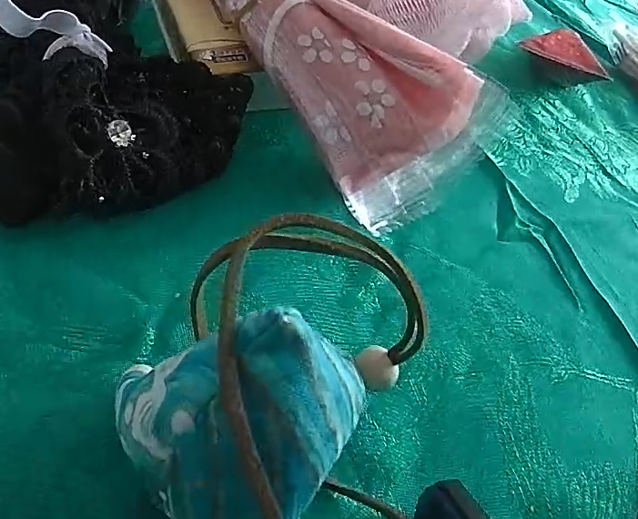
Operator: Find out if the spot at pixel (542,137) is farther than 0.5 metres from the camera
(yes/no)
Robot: no
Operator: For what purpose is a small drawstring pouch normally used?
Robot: Holding small items
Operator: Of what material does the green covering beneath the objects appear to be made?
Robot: The green covering appears to be made of a shiny, patterned fabric.
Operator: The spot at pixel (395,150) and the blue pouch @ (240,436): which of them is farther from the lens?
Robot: the spot at pixel (395,150)
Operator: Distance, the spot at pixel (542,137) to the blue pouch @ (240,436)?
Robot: 0.221 metres
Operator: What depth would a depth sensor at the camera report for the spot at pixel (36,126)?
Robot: 0.136 metres
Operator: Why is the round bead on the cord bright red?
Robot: The bead on the cord is not bright red; it is a pale, cream-like colour.
